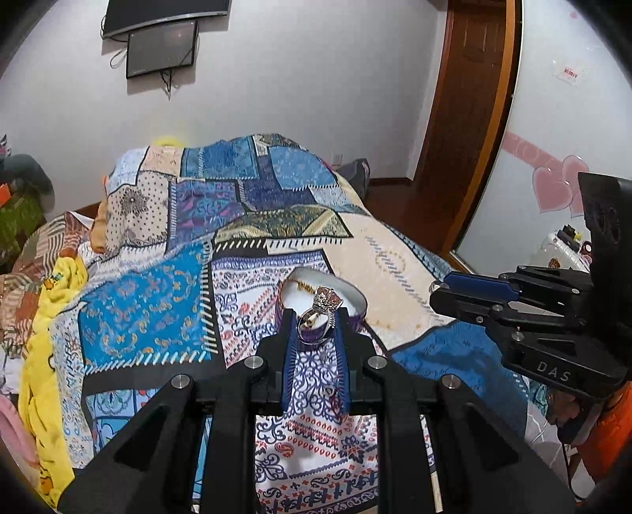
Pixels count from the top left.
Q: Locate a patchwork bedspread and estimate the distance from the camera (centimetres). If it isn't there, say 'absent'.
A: x=158, y=285, 28 cm
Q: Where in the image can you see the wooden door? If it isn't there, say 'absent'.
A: x=469, y=119
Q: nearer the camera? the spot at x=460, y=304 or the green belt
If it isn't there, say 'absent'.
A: absent
